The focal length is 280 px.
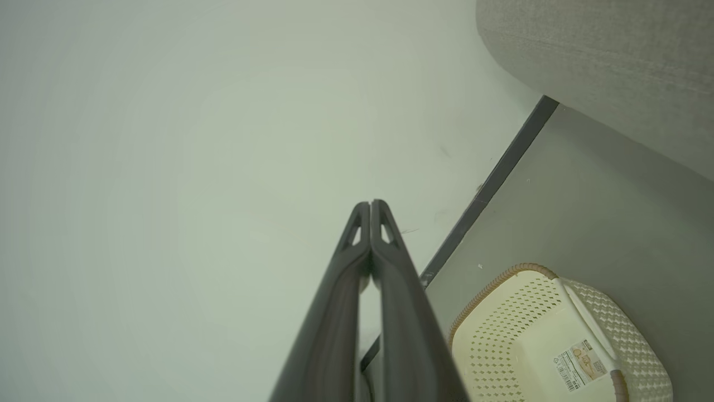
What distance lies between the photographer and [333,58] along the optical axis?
18.33 inches

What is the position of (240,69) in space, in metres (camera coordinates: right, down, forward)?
(-0.197, -0.224, 0.466)

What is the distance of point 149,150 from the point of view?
0.541m

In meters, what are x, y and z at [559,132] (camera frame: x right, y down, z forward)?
(0.401, -0.137, 0.541)

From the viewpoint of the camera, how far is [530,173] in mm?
591

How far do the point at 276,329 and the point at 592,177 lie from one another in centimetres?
103.3

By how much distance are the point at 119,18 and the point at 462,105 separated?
1.923ft

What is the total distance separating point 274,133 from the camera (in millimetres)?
544

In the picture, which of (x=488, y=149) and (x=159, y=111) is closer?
(x=159, y=111)

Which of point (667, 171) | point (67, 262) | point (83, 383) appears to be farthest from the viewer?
point (83, 383)

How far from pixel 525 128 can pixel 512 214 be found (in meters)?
0.185

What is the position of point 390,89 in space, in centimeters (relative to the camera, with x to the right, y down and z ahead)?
(6.2, -20.4, 50.5)

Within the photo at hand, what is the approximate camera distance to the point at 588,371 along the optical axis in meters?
0.405

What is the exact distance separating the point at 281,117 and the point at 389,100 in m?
0.206

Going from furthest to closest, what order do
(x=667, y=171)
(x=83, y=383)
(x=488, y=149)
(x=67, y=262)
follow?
(x=83, y=383) → (x=67, y=262) → (x=488, y=149) → (x=667, y=171)

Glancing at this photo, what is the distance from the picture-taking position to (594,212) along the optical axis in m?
0.451

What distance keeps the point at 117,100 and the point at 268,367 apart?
118.7cm

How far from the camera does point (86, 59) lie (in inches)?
16.78

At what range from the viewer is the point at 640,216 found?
38.6 centimetres

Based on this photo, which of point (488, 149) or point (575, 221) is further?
point (488, 149)

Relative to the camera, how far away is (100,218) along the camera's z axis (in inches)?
24.87

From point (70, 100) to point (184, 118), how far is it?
19.1 centimetres
